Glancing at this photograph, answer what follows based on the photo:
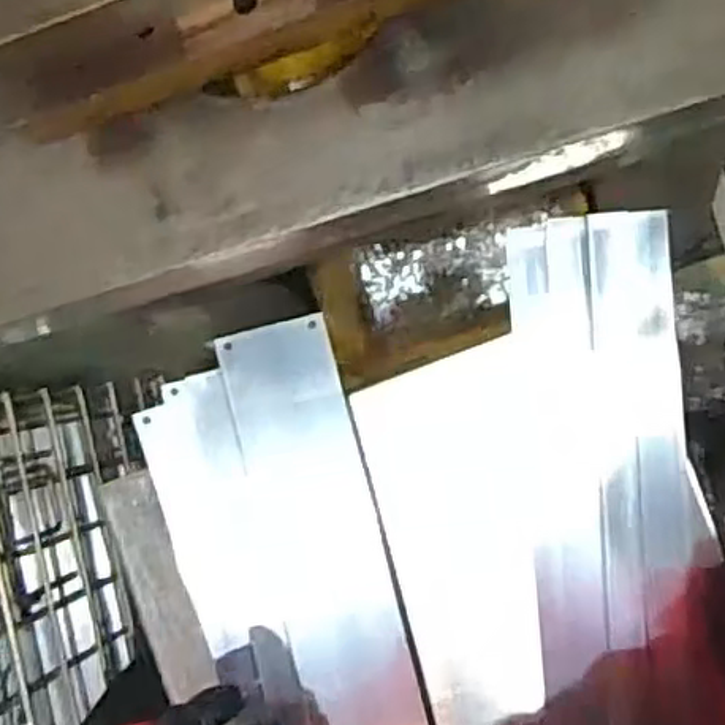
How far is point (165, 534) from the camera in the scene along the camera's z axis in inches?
21.29

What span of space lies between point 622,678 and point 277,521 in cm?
20.2

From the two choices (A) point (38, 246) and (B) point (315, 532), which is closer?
(A) point (38, 246)

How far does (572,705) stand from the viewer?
49.2 centimetres

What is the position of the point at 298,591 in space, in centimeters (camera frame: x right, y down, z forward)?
(-3.5, 12.7, 52.4)

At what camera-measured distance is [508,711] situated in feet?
1.648

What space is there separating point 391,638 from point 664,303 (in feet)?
0.766

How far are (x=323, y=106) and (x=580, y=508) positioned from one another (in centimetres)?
24.9

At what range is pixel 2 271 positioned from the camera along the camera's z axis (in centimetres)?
41.5

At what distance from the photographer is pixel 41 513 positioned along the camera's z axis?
790 millimetres

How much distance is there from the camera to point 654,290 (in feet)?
1.581

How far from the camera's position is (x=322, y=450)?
524 mm

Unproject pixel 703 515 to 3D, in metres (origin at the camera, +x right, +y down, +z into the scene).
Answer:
(0.180, 0.081, 0.491)

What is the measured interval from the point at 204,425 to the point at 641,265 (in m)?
0.251

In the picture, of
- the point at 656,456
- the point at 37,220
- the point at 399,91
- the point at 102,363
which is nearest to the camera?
the point at 399,91

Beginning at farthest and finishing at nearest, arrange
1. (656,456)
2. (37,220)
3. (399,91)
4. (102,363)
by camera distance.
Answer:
(102,363), (656,456), (37,220), (399,91)

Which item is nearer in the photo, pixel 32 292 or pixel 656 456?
pixel 32 292

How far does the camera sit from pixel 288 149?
1.230ft

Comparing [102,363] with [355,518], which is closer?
[355,518]

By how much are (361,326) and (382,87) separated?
57.7 cm

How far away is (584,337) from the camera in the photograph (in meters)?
0.488

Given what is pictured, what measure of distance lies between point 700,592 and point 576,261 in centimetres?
17.9

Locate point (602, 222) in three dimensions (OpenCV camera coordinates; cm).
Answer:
(12.5, -7.3, 48.4)
